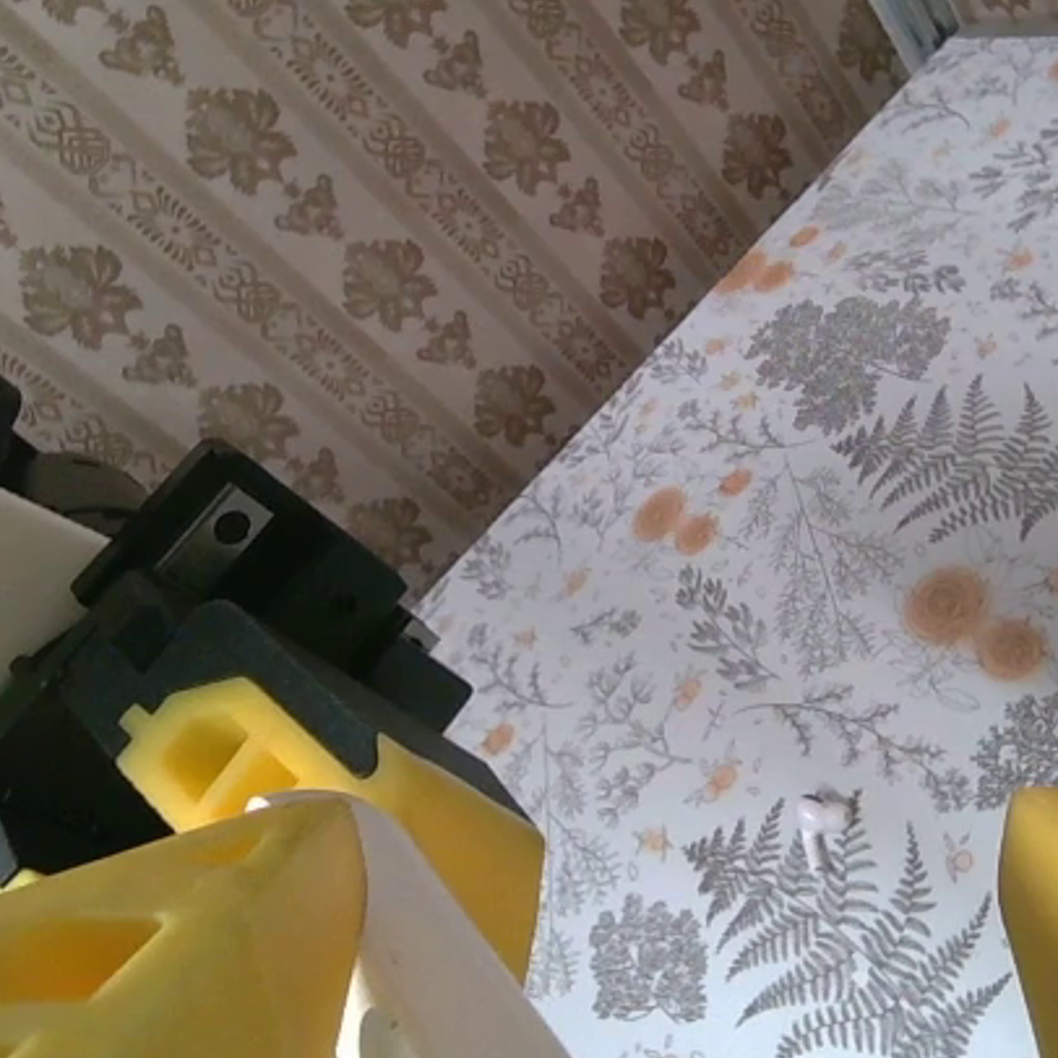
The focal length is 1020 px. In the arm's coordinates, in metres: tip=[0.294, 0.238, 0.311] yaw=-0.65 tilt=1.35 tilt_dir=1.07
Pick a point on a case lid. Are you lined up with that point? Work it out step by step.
Case lid: pixel (444, 962)
Going straight down, the gripper lands: below the image
Gap right in the image ≈ -0.026 m
Gap up in the image ≈ -0.006 m, ignoring height (the point only appears above the landing spot because of the viewpoint)
Image right, in the arm's axes = (cos(yaw), sin(yaw)) = (cos(-0.65), sin(-0.65)) = (0.796, -0.605)
Image up, in the arm's axes = (-sin(yaw), cos(yaw)) = (0.605, 0.796)
Move = gap right * image right + gap up * image up = -0.026 * (0.796, -0.605) + (-0.006) * (0.605, 0.796) = (-0.024, 0.011) m
New position = tip + move = (0.294, 0.238) + (-0.024, 0.011) = (0.270, 0.249) m
Length of the move = sqrt((-0.024)^2 + 0.011^2) = 0.026 m
Lined up (within 0.02 m)? 0.026 >= 0.02, so no
